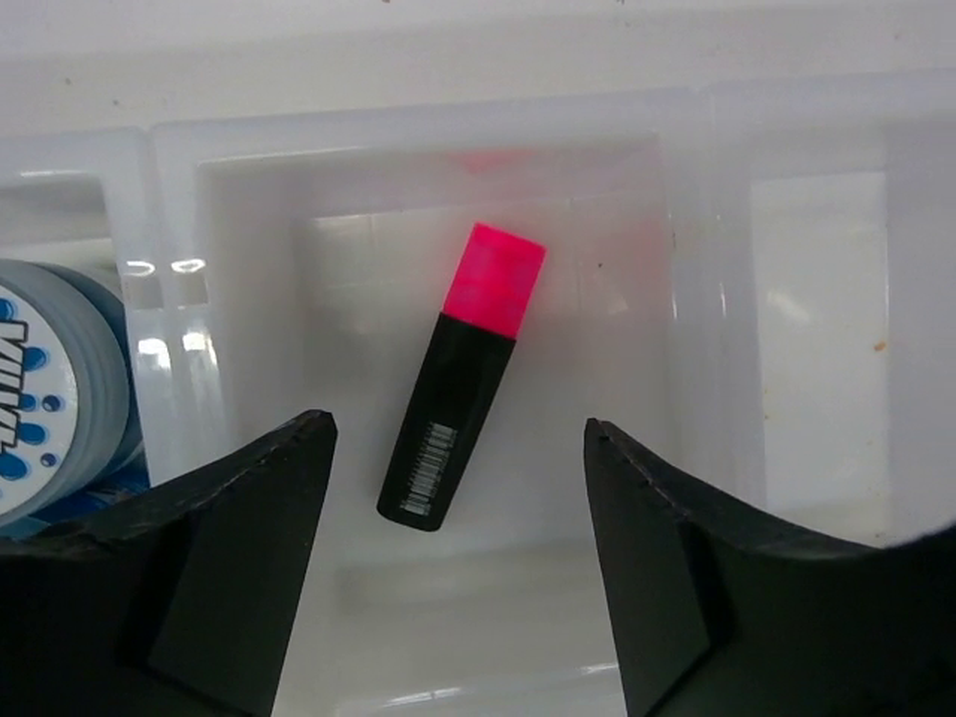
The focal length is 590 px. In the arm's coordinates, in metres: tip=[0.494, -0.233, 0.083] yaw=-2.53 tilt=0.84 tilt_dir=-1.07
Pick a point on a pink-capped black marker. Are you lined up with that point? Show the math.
Pink-capped black marker: at (456, 396)
Going straight down, the gripper lands at: (444, 407)
Error right in the image ≈ 0.004 m
Error up in the image ≈ 0.004 m
Image right, in the arm's axes = (cos(yaw), sin(yaw)) = (cos(-2.53), sin(-2.53)) = (-0.819, -0.574)
Image up, in the arm's axes = (-sin(yaw), cos(yaw)) = (0.574, -0.819)
Move = error right × image right + error up × image up = 0.004 × (-0.819, -0.574) + 0.004 × (0.574, -0.819) = (-0.001, -0.006) m
Target = tip + move = (0.494, -0.233) + (-0.001, -0.006) = (0.493, -0.239) m
Length of the move = √((-0.001)² + (-0.006)²) = 0.006 m
Lined up (within 0.02 m)? 0.006 < 0.02, so yes
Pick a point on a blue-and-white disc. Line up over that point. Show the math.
Blue-and-white disc: at (45, 396)
Going straight down, the gripper lands at: (444, 407)
Error right in the image ≈ -0.093 m
Error up in the image ≈ 0.010 m
Image right, in the arm's axes = (cos(yaw), sin(yaw)) = (cos(-2.53), sin(-2.53)) = (-0.819, -0.574)
Image up, in the arm's axes = (-sin(yaw), cos(yaw)) = (0.574, -0.819)
Move = error right × image right + error up × image up = -0.093 × (-0.819, -0.574) + 0.010 × (0.574, -0.819) = (0.082, 0.045) m
Target = tip + move = (0.494, -0.233) + (0.082, 0.045) = (0.576, -0.188) m
Length of the move = √(0.082² + 0.045²) = 0.094 m
Lined up to begin with (within 0.02 m)? 0.094 ≥ 0.02, so no
